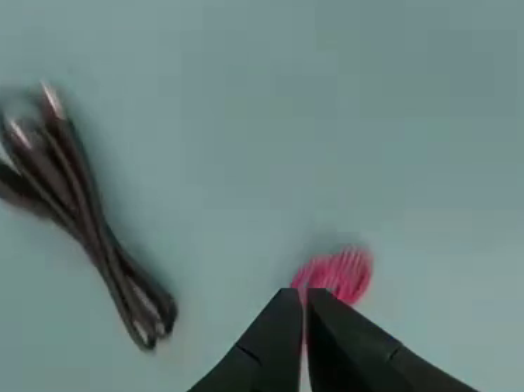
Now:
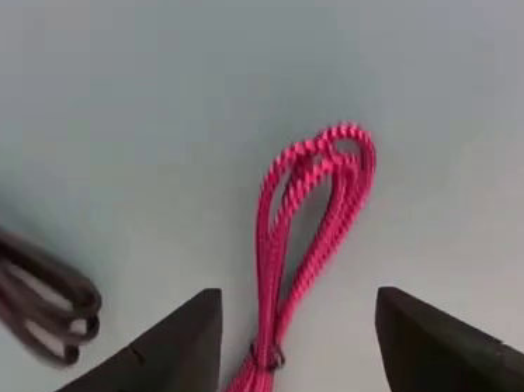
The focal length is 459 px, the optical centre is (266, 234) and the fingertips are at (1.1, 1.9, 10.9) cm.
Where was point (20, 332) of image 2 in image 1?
[130, 327]
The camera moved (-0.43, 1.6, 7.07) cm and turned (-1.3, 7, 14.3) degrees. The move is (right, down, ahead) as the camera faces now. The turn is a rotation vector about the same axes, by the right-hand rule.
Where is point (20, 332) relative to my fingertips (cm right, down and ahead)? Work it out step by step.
In image 1: (130, 327)
Lens distortion: small
Without the rotation = (130, 327) rotated by (1.3, -7, -14.3) degrees = (95, 359)
Shift in x = 95 − 20 = 75 px
Pixels from centre = 95 − 266 = -171 px
Depth = (focal length × move right − pixels from centre × move ahead) ÷ shift = (459 × (-0.43) − (-171) × 7.07) ÷ 75 = (-197.37 − (-1208.97)) ÷ 75 = 1011.6 ÷ 75 = 13.5 cm
Right of the camera = (x − centre x) × depth ÷ focal length = (20 − 266) × 13.5 ÷ 459 = -7.2 cm
Down from the camera = (y − centre y) × depth ÷ focal length = (332 − 234) × 13.5 ÷ 459 = 2.9 cm
From the fingertips = (right, down, depth) − fingertips = (-7.2, 2.9, 13.5) − (1.1, 1.9, 10.9) = (-8.3, 1.0, 2.6) cm
If I closed now, would that point be between the fingertips? no
